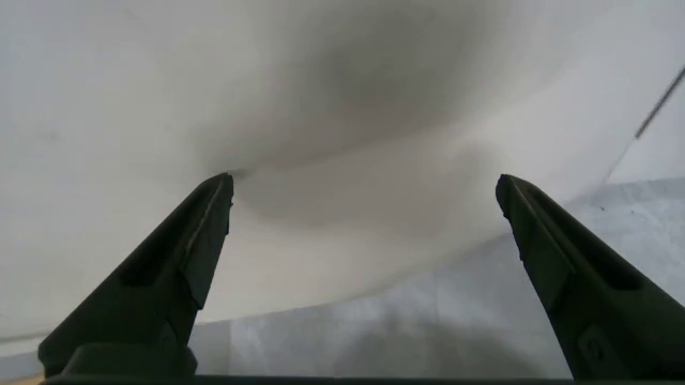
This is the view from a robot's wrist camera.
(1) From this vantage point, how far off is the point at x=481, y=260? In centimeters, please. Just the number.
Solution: 66.5
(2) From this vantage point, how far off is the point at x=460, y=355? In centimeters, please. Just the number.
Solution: 64.7
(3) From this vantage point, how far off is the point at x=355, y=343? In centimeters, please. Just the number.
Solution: 75.8
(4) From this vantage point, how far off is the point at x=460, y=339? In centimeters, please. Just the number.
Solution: 65.3
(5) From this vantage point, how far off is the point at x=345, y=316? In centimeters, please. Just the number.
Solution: 78.3
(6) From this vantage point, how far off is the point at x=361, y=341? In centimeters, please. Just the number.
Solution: 75.2
